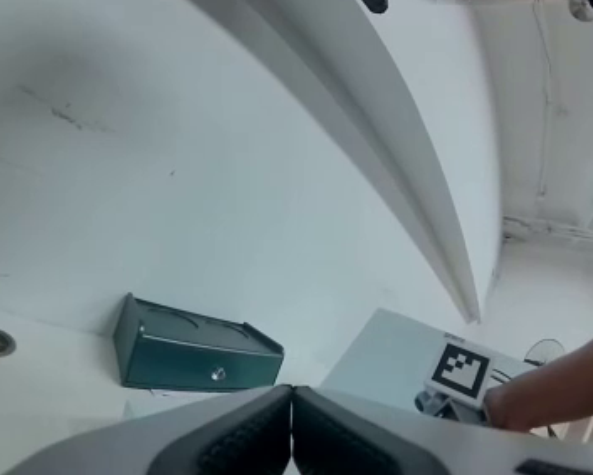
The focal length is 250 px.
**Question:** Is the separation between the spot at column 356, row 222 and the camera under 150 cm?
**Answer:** yes

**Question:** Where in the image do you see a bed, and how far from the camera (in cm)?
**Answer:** I can't find the bed in this picture.

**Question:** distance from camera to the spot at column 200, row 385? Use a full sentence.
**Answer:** The estimated depth of the spot at column 200, row 385 from the camera is 29.3 cm.

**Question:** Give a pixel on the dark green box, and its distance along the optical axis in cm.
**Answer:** column 192, row 349, 28.7 cm

